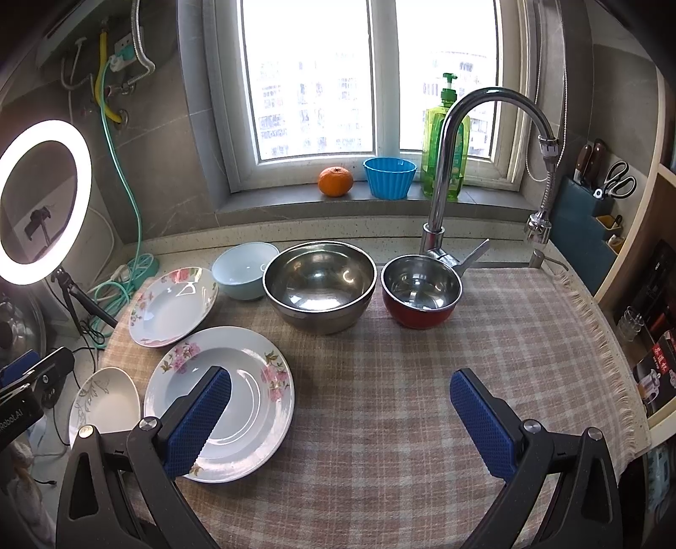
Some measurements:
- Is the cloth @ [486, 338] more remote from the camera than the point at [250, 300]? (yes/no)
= no
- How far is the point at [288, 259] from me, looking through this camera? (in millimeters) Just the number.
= 366
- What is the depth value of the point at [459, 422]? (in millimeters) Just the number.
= 250
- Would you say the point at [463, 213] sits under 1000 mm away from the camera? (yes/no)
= yes
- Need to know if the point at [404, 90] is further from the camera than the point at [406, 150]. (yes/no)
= no
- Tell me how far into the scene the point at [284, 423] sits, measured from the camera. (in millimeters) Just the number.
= 238
